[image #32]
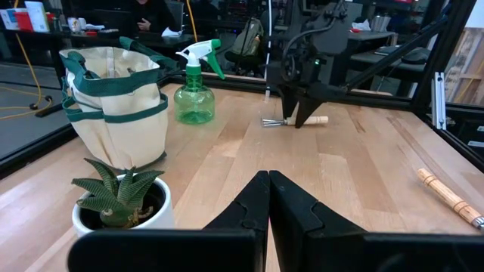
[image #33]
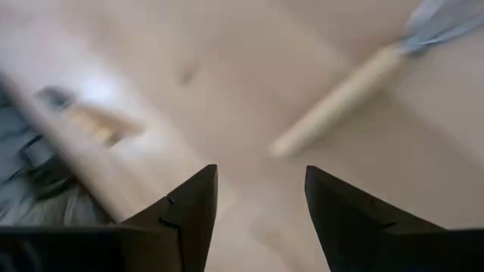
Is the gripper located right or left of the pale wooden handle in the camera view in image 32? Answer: left
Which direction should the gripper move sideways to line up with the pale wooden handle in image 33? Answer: right
